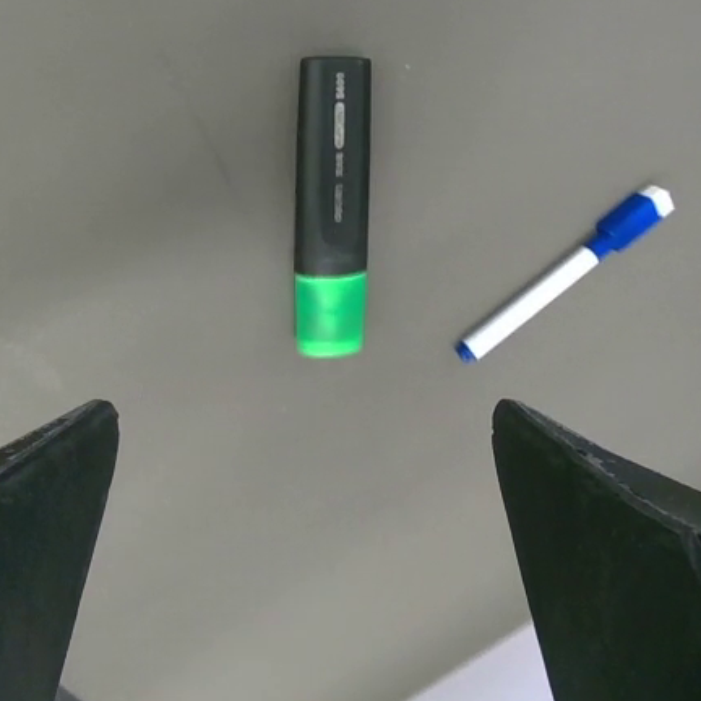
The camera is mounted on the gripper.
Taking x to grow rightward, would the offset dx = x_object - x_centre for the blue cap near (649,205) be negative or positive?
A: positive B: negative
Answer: A
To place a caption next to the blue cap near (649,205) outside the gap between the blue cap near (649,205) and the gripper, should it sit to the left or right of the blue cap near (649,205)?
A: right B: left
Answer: A
